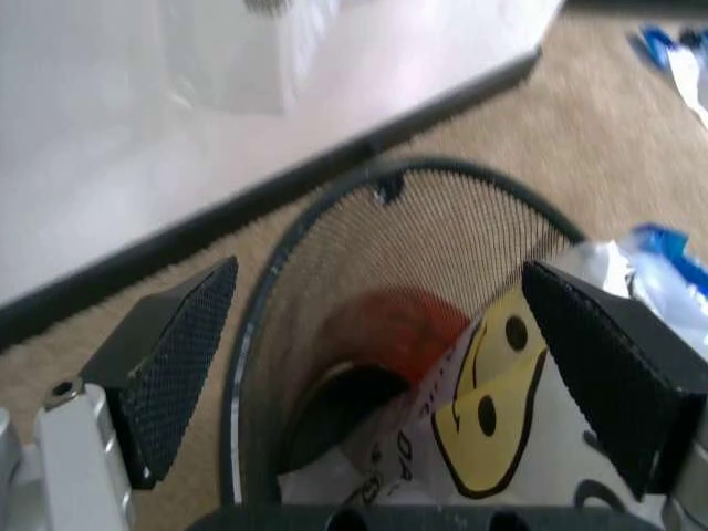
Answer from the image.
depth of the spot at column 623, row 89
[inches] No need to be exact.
30 in
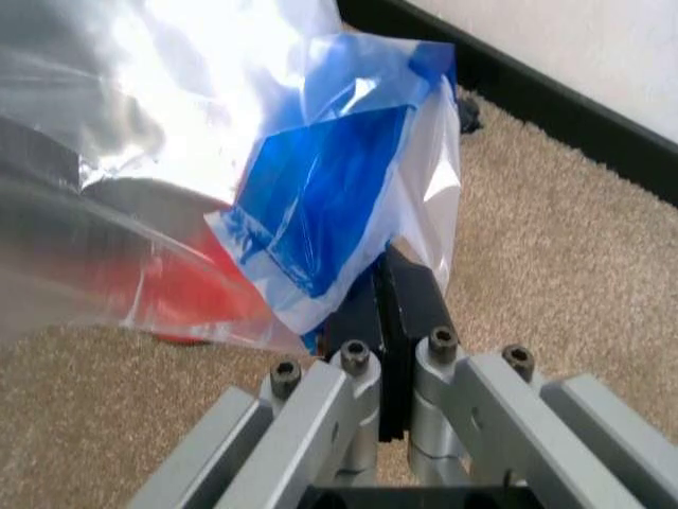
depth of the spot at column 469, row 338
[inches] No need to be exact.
13 in
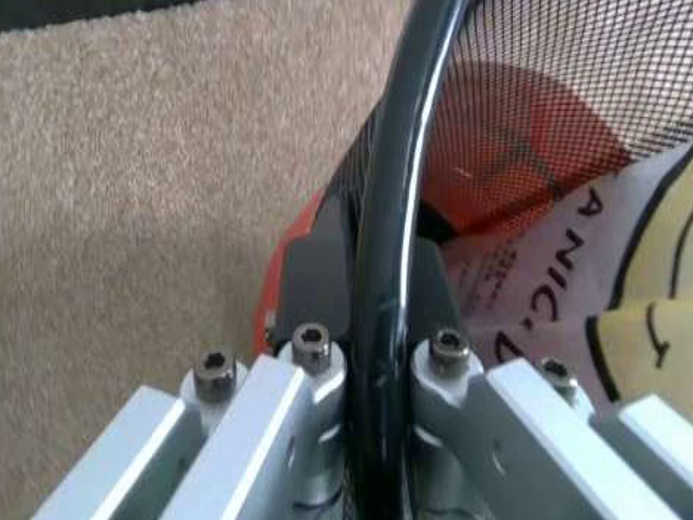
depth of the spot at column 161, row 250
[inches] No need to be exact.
15 in
